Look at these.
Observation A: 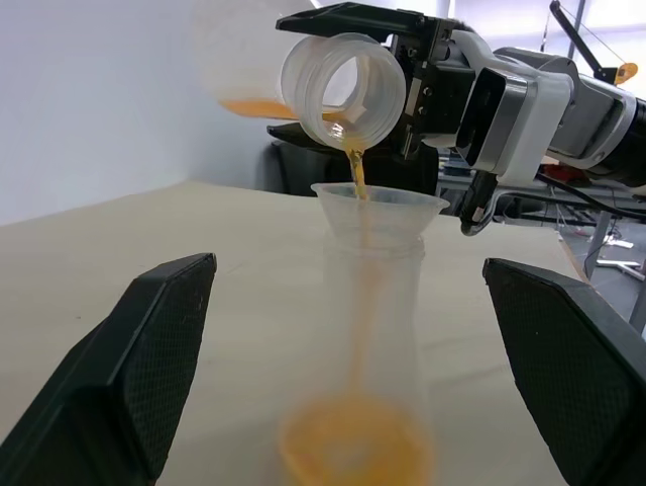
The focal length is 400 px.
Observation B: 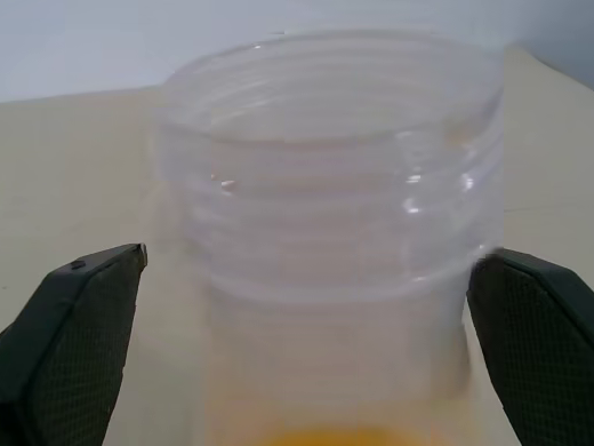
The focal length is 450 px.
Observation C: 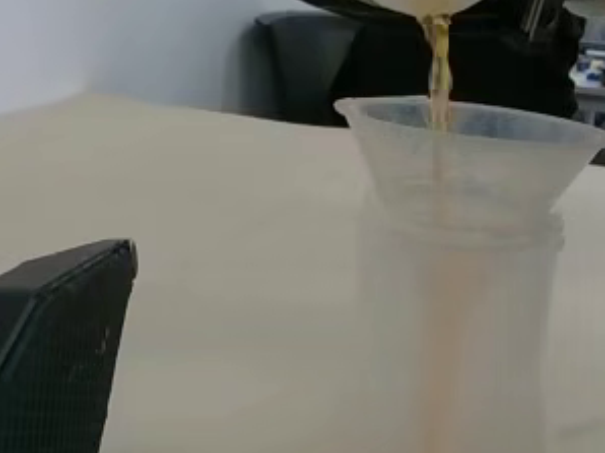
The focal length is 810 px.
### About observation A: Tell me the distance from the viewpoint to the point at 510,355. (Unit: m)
0.088 m

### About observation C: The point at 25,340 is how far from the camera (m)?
0.071 m

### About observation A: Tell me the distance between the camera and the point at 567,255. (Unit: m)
0.596 m

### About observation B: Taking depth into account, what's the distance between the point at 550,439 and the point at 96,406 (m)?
0.072 m

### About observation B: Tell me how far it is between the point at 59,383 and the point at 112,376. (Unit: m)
0.019 m

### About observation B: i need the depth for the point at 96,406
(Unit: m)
0.070 m

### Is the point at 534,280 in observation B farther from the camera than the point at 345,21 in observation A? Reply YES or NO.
NO

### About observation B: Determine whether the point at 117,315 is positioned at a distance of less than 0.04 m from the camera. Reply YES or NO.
NO

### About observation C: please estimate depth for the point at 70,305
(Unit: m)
0.081 m

